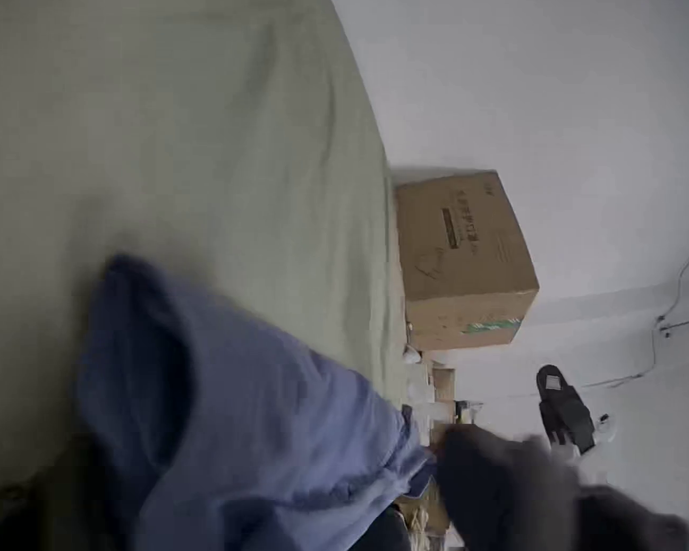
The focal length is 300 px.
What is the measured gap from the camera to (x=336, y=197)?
316mm

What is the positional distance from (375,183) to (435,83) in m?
0.603

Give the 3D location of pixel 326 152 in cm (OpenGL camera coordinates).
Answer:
(-1.6, 13.1, -30.4)

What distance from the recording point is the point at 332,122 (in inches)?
13.67

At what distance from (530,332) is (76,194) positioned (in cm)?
294.4

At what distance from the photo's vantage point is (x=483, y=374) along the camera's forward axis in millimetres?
2882

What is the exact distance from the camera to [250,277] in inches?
5.83

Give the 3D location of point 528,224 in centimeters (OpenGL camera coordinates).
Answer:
(102.5, 29.5, -148.2)

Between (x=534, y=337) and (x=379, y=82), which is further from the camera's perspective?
(x=534, y=337)

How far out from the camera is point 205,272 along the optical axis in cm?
11.5

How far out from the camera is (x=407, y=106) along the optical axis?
3.305 feet

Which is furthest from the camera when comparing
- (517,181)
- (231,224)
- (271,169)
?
(517,181)

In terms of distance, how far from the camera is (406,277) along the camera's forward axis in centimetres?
108.3

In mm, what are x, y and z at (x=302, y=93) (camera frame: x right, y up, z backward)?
(-36, 175, -254)

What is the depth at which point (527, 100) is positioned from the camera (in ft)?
2.983

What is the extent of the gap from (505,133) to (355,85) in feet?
2.502

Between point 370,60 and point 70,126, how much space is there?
3.488 feet

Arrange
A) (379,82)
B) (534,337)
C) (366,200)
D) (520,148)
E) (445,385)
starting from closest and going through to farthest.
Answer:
(366,200) → (379,82) → (520,148) → (445,385) → (534,337)

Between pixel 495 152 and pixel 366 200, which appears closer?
pixel 366 200

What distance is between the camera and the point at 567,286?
6.408ft

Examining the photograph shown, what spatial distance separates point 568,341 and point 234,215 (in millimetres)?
3405

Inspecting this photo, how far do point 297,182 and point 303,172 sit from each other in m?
0.019

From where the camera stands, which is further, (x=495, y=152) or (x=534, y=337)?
(x=534, y=337)
